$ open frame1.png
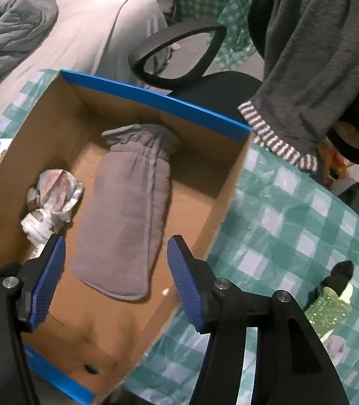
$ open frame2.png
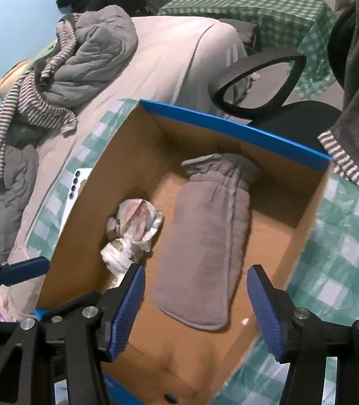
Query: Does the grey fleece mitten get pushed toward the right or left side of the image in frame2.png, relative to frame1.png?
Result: right
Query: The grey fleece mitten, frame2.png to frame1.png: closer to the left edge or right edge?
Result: left edge
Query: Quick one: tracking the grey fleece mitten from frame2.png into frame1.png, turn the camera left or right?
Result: left
